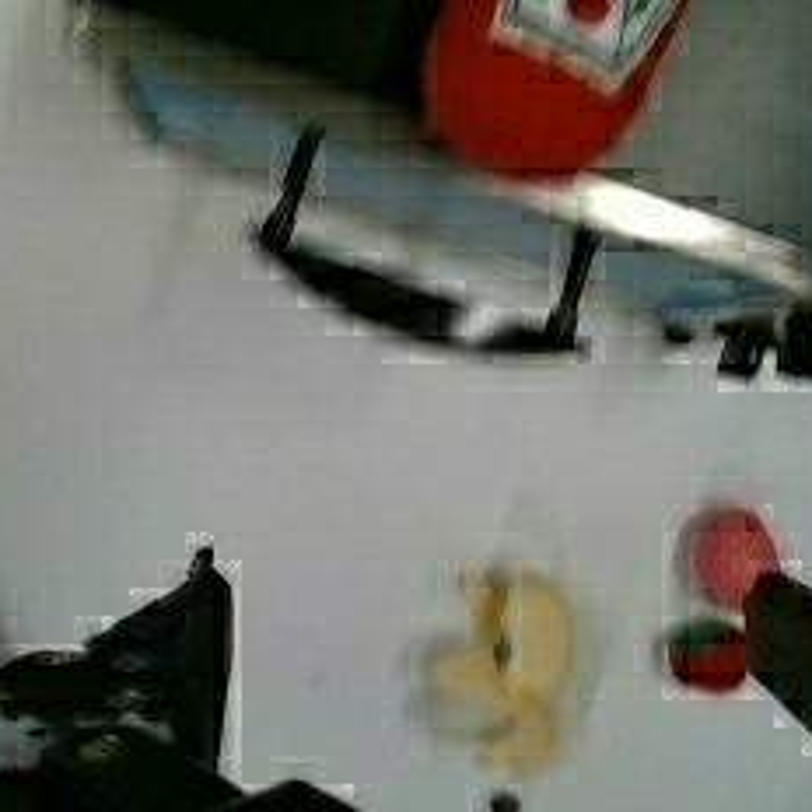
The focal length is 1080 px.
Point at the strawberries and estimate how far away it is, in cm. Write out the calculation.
Location: (722, 593)
Opposite edges: (700, 582), (762, 525)
Size in the image = sqrt((762 - 700)**2 + (582 - 525)**2) = 84 px
Actual size ~ 4.4 cm
Distance = focal length * actual size / size in the image = 1080 * 4.4 / 84 = 56.6 cm
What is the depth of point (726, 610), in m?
0.57
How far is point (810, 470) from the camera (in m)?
0.58
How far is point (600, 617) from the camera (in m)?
0.57
